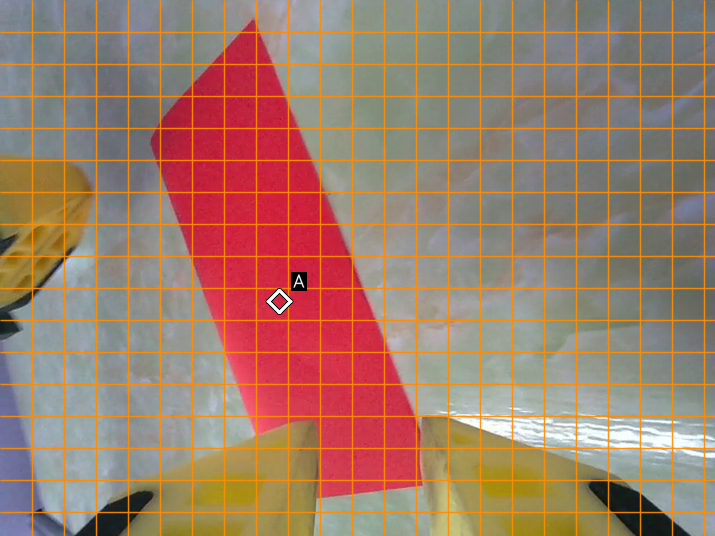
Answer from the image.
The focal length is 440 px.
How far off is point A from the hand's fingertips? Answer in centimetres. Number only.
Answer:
11.3
